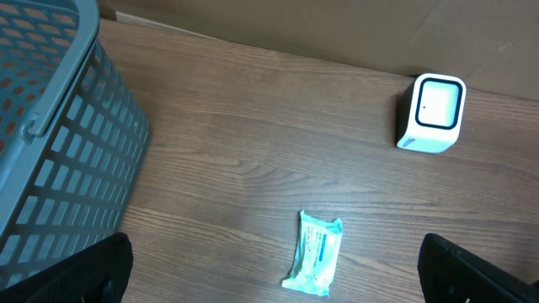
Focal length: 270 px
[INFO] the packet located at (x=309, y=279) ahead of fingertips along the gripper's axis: 22.8 cm.
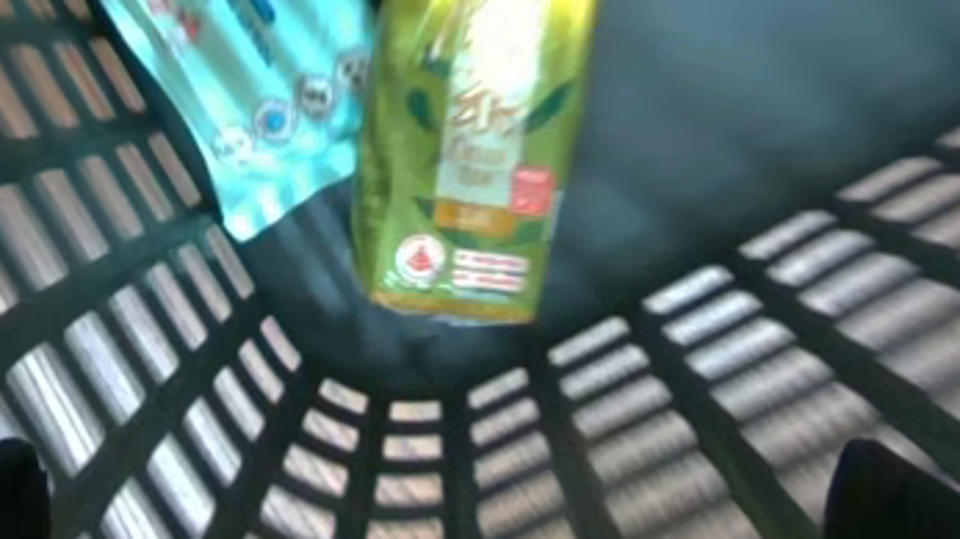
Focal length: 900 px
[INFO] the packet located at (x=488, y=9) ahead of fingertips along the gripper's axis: 18.9 cm.
